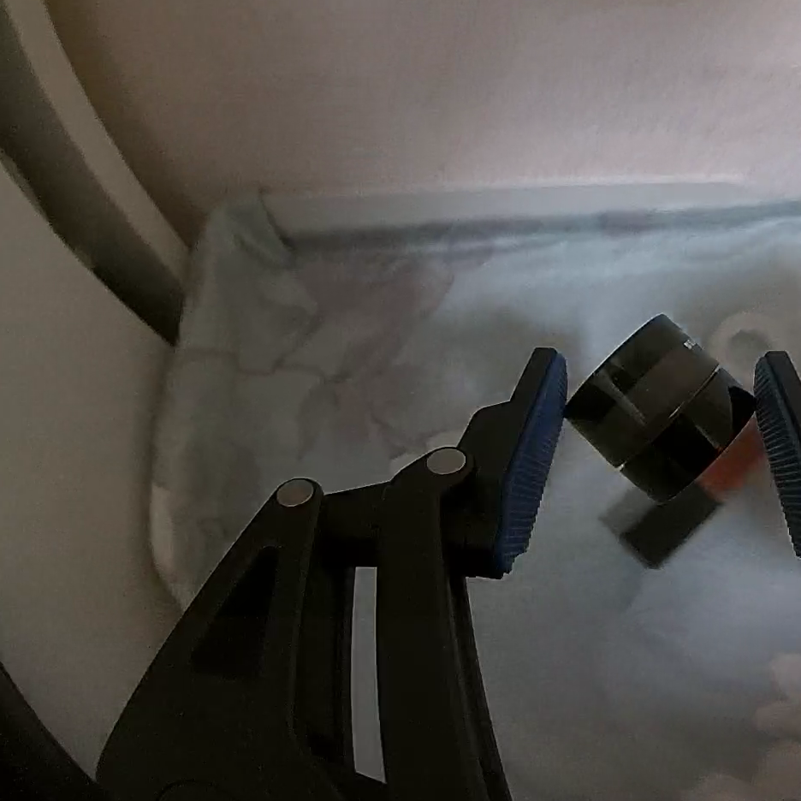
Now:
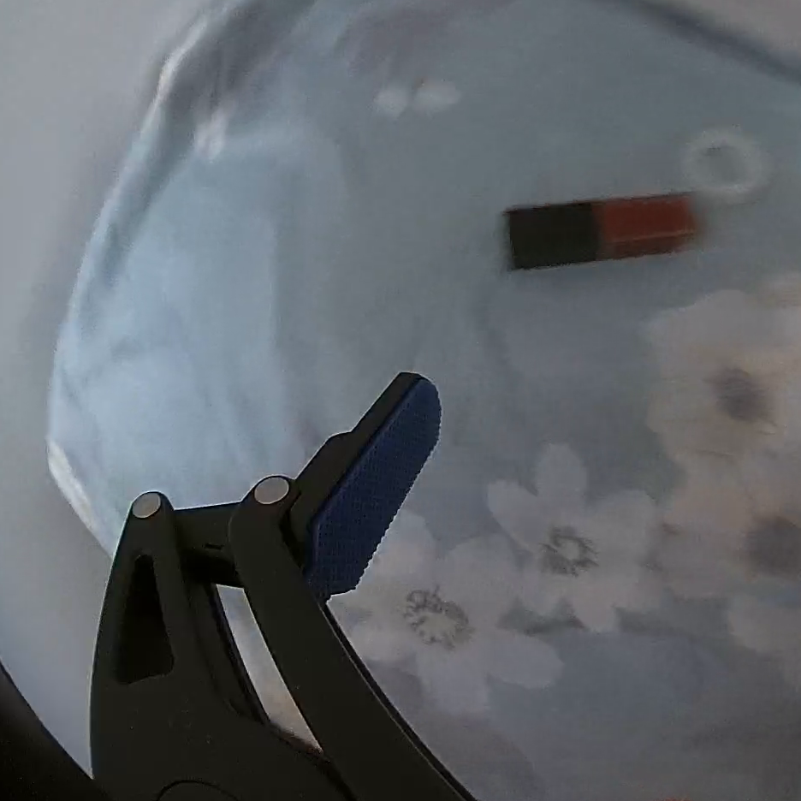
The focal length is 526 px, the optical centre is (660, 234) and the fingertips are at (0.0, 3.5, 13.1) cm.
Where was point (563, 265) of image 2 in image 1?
[689, 536]
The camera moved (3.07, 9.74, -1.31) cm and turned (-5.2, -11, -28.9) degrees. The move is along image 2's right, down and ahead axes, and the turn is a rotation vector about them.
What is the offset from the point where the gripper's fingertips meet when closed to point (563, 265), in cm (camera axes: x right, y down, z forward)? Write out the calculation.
Same point in image 1: (689, 536)
Lens distortion: too large to triangulate
Estimated depth ≈ 21.2 cm
Right of the camera = (x - centre x) × depth / focal length = (563 - 660) × 21.2 / 526 = -3.9 cm
Down from the camera = (y - centre y) × depth / focal length = (265 - 234) × 21.2 / 526 = 1.2 cm
From the fingertips = (right, down, depth) - fingertips = (-3.9, 1.2, 21.2) - (0.0, 3.5, 13.1) = (-3.9, -2.3, 8.1) cm
Would closing now pinch that exact spot? no
